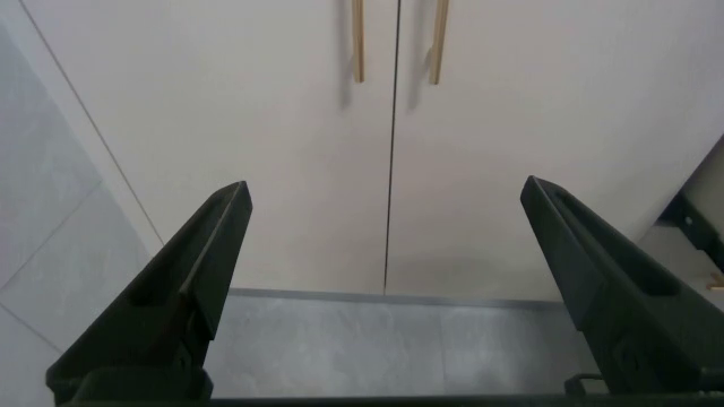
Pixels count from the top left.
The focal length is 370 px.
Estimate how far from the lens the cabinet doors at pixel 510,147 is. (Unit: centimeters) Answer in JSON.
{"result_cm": 47.7}
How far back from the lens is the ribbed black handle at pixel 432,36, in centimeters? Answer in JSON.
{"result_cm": null}
